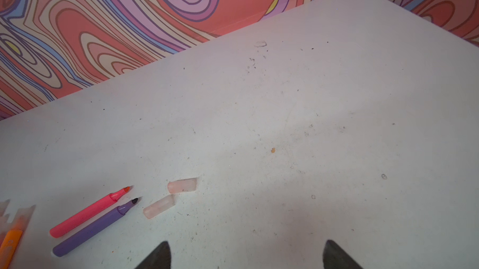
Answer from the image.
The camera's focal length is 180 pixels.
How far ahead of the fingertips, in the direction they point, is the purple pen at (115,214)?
Roughly 121 mm.
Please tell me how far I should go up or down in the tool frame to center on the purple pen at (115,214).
Down by 97 mm.
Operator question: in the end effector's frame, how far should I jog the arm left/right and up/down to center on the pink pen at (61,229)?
Left by 260 mm / down by 124 mm.
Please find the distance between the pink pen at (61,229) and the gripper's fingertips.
Roughly 312 mm.
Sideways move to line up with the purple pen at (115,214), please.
Left by 174 mm.
